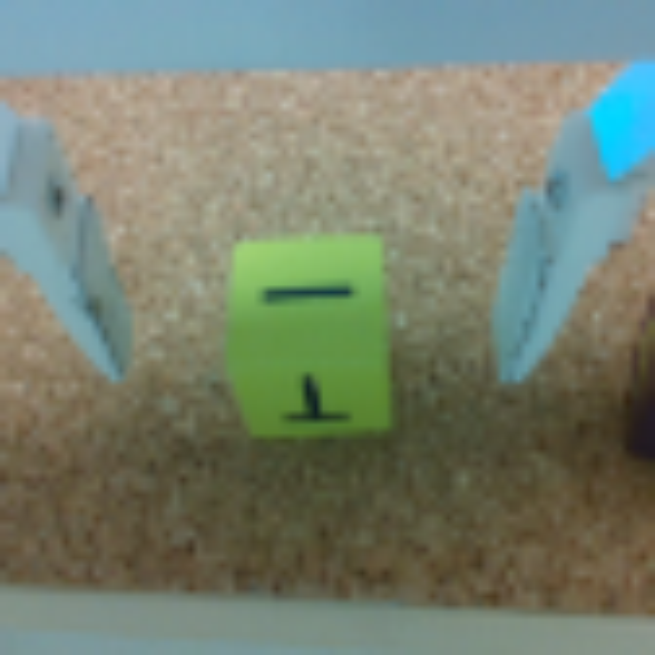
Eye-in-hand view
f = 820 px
<question>Camera distance of the surface at (331, 315)?</question>
<answer>Around 16.3 centimetres</answer>
<question>Distance from the surface at (440, 284) to the yellow block @ (323, 339)?</question>
<answer>Around 6.9 centimetres</answer>
<question>What's the distance to the yellow block @ (323, 339) from the camera position?</question>
<answer>Around 16.4 centimetres</answer>
<question>Would you say the surface at (339, 448) is behind the surface at (323, 159), depth-wise, from the camera's view? Reply YES or NO.</question>
<answer>NO</answer>
<question>Estimate the camera's range to the surface at (362, 136).</question>
<answer>Around 25.6 centimetres</answer>
<question>What distance is the surface at (479, 417) from the camera at?</question>
<answer>Around 20.1 centimetres</answer>
